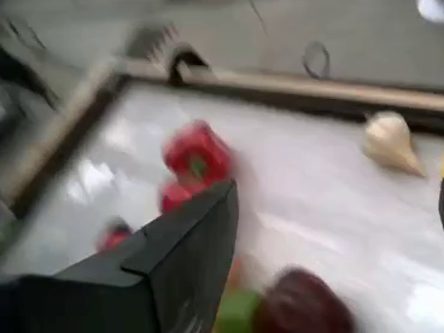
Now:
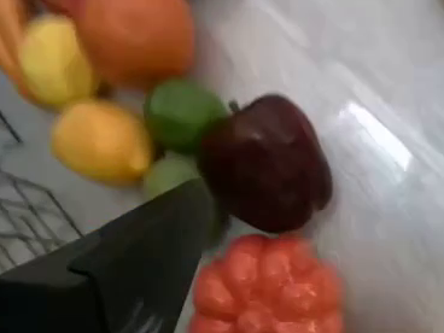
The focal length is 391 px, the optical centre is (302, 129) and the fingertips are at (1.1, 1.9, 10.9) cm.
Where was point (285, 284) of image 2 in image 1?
out of view
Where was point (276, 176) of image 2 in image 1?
[308, 323]
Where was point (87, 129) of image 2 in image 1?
out of view
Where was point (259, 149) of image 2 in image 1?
[290, 307]
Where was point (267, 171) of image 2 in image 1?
[300, 321]
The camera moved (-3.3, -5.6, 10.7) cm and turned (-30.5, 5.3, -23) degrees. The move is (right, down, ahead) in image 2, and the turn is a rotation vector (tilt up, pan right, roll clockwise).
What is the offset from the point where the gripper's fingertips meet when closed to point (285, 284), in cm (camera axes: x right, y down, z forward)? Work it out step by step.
Same point in image 1: out of view, so can't triangulate
Depth ~ 18.8 cm
Right of the camera = (x - centre x) * depth / focal length = (285 - 302) * 18.8 / 391 = -0.8 cm
Down from the camera = (y - centre y) * depth / focal length = (284 - 129) * 18.8 / 391 = 7.5 cm
Offset = (right, down, depth) - fingertips = (-0.8, 7.5, 18.8) - (1.1, 1.9, 10.9) = (-1.9, 5.6, 7.9) cm
Between the fingers? no
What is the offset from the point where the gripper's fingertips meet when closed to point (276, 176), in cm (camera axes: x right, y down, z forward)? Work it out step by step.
Same point in image 1: (308, 323)
Lens distortion: small
Without the rotation = (308, 323) rotated by (30.5, -5.3, 23) degrees = (243, 88)
Parallax in y = 88 - 176 = -88 px
Pixels from centre = 88 - 129 = -41 px
Depth = (focal length * move down - pixels from centre * move ahead) / parallax = (391 * (-5.6) - (-41) * 10.7) / (-88) = (-2189.6 - (-438.7)) / (-88) = -1750.9 / (-88) = 19.9 cm
Right of the camera = (x - centre x) * depth / focal length = (276 - 302) * 19.9 / 391 = -1.3 cm
Down from the camera = (y - centre y) * depth / focal length = (176 - 129) * 19.9 / 391 = 2.4 cm
Offset = (right, down, depth) - fingertips = (-1.3, 2.4, 19.9) - (1.1, 1.9, 10.9) = (-2.4, 0.5, 9.0) cm
Between the fingers? no
